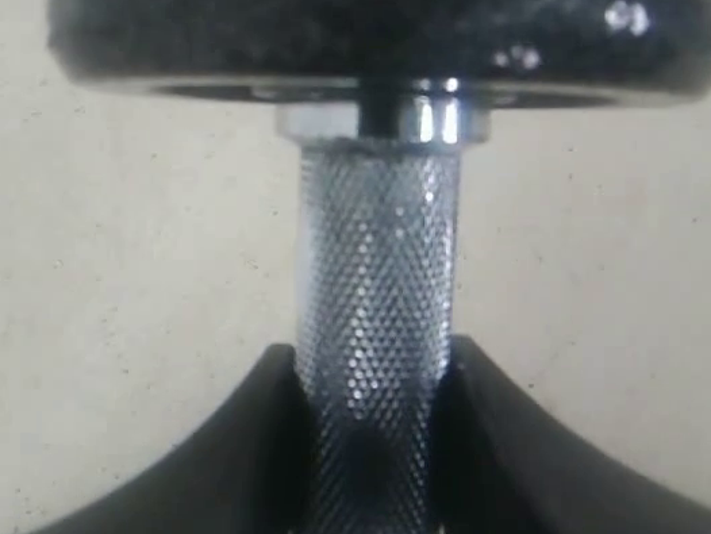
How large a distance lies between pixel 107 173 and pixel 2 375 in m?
0.068

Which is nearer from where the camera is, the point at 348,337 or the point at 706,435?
the point at 348,337

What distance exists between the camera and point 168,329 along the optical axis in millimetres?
199

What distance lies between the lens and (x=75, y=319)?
20.3cm

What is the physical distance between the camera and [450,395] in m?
0.103

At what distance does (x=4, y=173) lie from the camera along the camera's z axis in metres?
0.212

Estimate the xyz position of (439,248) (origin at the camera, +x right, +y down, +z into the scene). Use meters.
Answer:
(0.012, -0.003, 0.098)

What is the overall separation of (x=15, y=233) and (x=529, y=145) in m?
0.159

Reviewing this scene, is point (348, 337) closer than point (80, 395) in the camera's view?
Yes

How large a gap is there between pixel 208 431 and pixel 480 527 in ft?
0.121

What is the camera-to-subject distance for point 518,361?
184mm

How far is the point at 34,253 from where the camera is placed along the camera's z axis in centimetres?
20.7

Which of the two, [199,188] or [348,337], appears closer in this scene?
[348,337]

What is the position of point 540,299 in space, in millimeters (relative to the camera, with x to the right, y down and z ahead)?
(51, 9, 185)

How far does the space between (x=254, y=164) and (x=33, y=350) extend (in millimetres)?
87

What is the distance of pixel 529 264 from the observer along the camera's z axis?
0.613 ft

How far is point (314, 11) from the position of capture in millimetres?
62

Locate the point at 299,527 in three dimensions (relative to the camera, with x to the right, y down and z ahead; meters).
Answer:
(-0.009, 0.041, 0.109)

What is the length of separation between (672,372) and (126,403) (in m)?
0.152

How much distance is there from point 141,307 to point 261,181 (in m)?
0.052

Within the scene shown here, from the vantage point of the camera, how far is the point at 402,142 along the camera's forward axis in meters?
0.089
